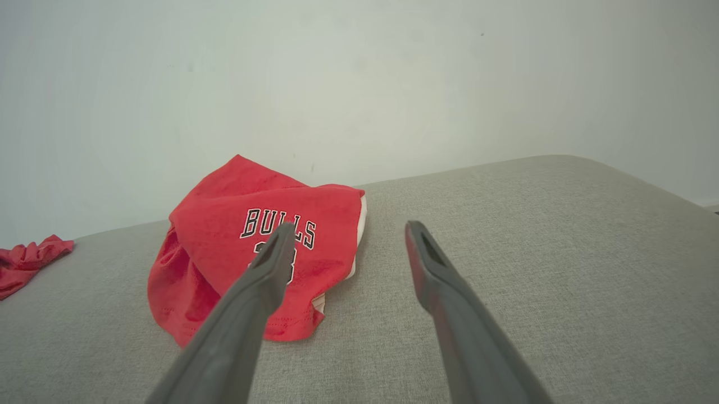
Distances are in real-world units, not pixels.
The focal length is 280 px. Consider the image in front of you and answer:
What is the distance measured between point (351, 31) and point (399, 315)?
53.2 centimetres

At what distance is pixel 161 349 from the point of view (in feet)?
0.755

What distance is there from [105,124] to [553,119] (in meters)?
0.992

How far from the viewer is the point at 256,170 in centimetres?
29.8

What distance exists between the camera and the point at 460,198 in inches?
14.03

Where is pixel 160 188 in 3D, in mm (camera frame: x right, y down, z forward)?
(-493, -89, 659)

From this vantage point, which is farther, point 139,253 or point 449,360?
point 139,253

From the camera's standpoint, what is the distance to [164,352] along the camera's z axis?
22.8cm

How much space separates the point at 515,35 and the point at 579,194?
37.8 cm

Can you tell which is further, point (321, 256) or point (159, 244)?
point (159, 244)

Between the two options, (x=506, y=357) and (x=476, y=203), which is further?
(x=476, y=203)

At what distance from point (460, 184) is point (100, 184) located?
83.7 cm

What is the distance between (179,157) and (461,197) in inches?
24.67

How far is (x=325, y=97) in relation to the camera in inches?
22.29

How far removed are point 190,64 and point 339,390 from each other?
65.3 centimetres

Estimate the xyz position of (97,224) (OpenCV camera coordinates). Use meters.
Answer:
(-0.711, 0.001, 0.708)

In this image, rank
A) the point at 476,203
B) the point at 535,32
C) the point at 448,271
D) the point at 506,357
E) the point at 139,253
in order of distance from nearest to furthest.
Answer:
the point at 506,357 < the point at 448,271 < the point at 476,203 < the point at 139,253 < the point at 535,32

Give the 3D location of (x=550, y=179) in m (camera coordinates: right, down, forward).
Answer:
(0.262, -0.063, 0.376)

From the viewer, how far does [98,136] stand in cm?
60.2

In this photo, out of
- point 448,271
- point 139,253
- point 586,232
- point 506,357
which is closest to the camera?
point 506,357

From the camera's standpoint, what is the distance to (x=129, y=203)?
26.76 inches

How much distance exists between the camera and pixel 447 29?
20.08 inches

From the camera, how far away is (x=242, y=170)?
293 millimetres
